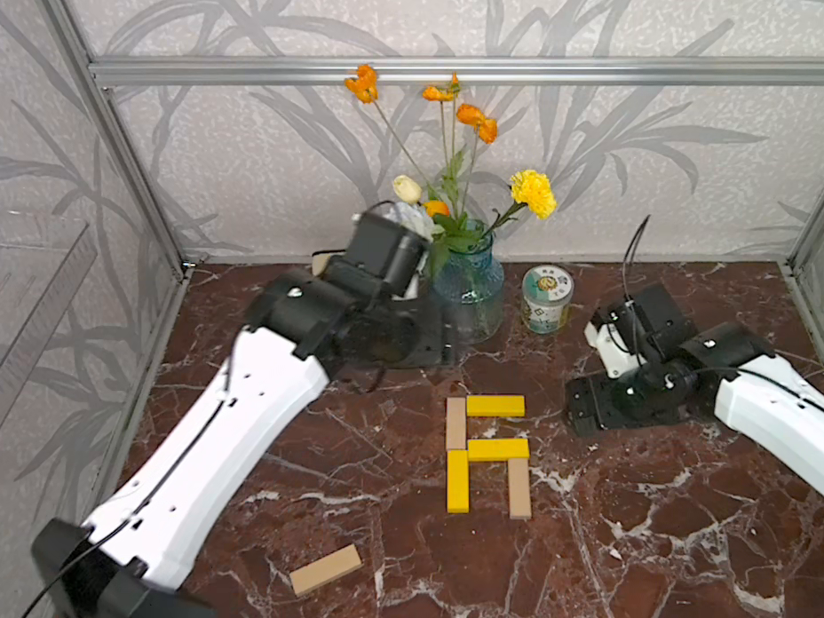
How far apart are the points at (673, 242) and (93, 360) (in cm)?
103.6
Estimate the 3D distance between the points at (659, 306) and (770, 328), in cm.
58.9
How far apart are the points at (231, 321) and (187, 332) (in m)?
0.076
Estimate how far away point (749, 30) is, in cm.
94.3
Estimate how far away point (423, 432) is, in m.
1.007
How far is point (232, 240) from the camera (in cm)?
124.3
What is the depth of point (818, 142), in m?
1.087
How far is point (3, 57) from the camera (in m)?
0.818
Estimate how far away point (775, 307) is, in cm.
116.9
